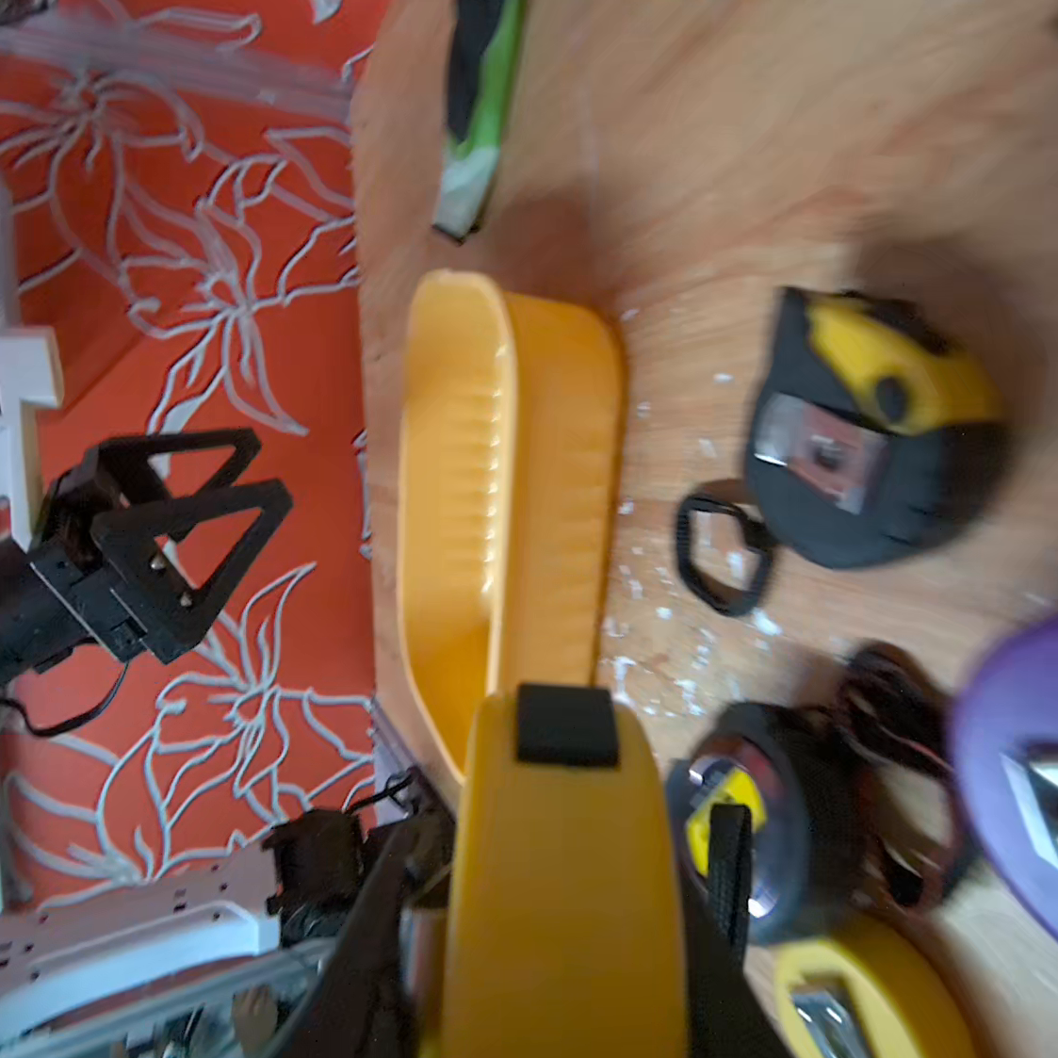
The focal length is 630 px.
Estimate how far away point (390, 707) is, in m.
0.769
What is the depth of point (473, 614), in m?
0.444
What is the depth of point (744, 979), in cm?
6.5
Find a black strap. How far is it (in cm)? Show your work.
Pixel: (715, 498)
Edge pixels: (689, 495), (756, 605)
Apparent size = sqrt((756 - 689)^2 + (605 - 495)^2) = 129 px
Actual size ≈ 4.9 cm
Depth = focal length * actual size / apparent size = 630 * 4.9 / 129 = 23.9 cm
